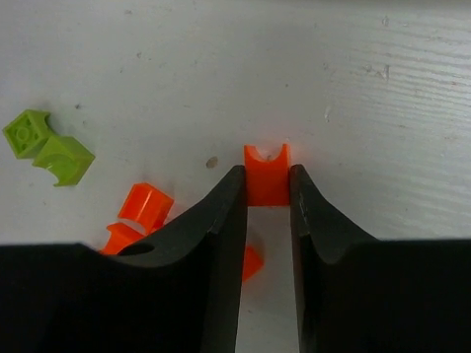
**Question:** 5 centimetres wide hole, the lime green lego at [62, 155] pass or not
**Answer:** yep

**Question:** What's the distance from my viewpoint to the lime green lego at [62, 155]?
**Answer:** approximately 16.4 centimetres

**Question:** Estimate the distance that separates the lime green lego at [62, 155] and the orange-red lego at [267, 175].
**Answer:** approximately 8.9 centimetres

